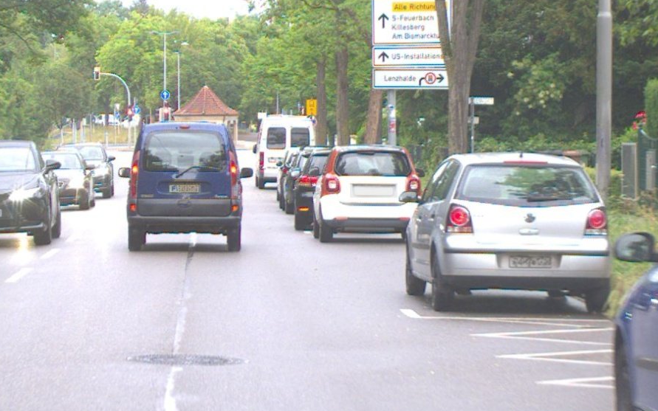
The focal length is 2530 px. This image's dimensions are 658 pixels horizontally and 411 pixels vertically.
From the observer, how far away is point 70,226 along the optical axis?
38721mm

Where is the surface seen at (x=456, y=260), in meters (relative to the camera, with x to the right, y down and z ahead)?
(1.17, 0.51, 23.27)

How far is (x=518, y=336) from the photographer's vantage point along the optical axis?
20.3 metres

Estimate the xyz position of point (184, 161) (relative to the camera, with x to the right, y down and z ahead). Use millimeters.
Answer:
(-1978, -608, 34801)

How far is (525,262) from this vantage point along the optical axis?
22.7 meters

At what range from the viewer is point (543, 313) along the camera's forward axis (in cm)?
2287

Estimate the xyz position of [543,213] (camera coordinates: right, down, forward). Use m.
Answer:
(1.92, 0.07, 22.77)

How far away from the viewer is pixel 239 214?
34.9 metres

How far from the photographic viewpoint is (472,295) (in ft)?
75.6

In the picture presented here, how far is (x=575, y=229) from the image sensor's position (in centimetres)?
2285

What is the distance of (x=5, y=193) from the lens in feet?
125

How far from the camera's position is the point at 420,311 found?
23076mm
